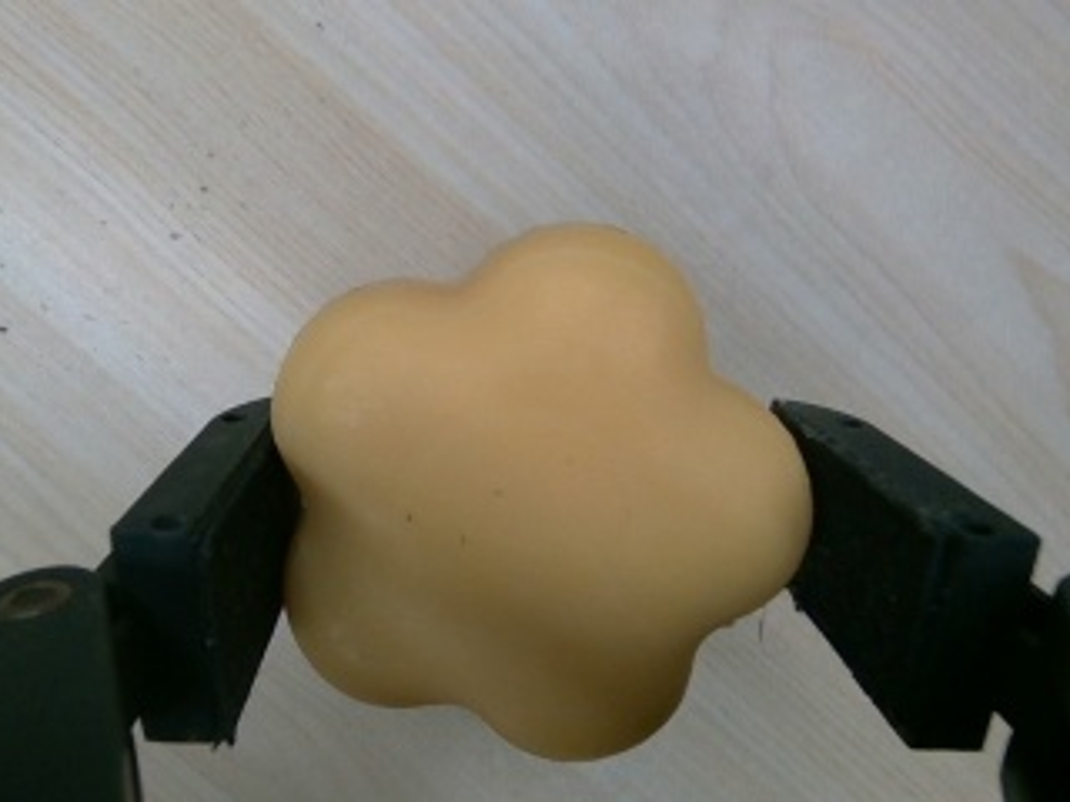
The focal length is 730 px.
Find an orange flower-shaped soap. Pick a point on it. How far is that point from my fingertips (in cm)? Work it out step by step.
Where the fingertips would meet: pixel (524, 442), depth ~ 11.2 cm
Orange flower-shaped soap: pixel (553, 486), depth ~ 6.8 cm
Ahead = object depth - fingertip depth = 6.8 - 11.2 = -4.4 cm
Right of the fingertips ~ -0.1 cm
Down from the fingertips ~ 0.2 cm
Straight-line distance = sqrt(ahead**2 + right**2 + down**2) = sqrt((-4.4)**2 + (-0.1)**2 + 0.2**2) = 4.4 cm
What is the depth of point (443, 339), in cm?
7.1
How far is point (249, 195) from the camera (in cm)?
15.9
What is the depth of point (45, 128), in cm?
15.9
